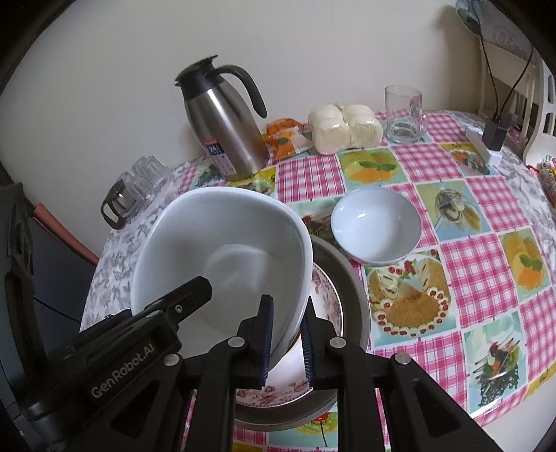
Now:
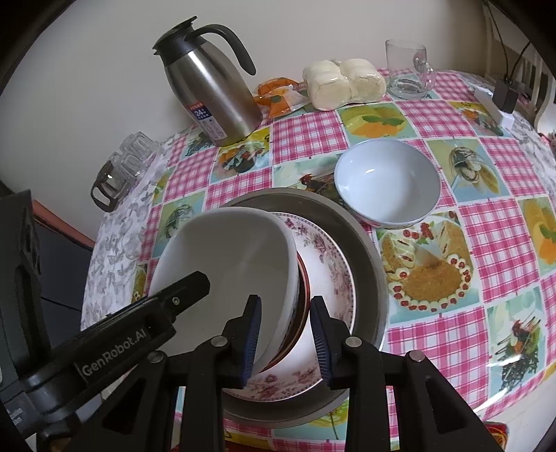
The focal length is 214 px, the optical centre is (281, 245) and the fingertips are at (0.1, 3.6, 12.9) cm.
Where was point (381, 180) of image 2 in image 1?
[371, 224]
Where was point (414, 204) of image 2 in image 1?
[399, 244]
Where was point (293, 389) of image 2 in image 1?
[290, 396]
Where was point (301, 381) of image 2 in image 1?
[296, 390]
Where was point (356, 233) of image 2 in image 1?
[345, 269]
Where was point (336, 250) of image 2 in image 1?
[329, 283]
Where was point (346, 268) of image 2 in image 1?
[337, 298]
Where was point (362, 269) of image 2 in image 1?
[350, 300]
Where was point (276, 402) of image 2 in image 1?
[275, 407]
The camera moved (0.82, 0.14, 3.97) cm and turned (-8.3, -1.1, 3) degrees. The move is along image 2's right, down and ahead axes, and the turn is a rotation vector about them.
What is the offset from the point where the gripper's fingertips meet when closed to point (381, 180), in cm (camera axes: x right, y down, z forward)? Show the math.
In image 1: (371, 224)
Lens distortion: too large to triangulate
Depth by eye ≈ 22.4 cm
Right of the camera ≈ 11.7 cm
Down from the camera ≈ -7.6 cm
From the fingertips = (right, down, depth) - fingertips = (11.7, -7.6, 22.4) - (0.1, 3.6, 12.9) = (11.6, -11.2, 9.5) cm
Between the fingers? no
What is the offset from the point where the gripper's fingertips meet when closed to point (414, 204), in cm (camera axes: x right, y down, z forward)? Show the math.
In image 1: (399, 244)
Lens distortion: too large to triangulate
Depth by eye ≈ 19.8 cm
Right of the camera ≈ 14.4 cm
Down from the camera ≈ -4.4 cm
From the fingertips = (right, down, depth) - fingertips = (14.4, -4.4, 19.8) - (0.1, 3.6, 12.9) = (14.3, -8.0, 6.9) cm
Between the fingers? no
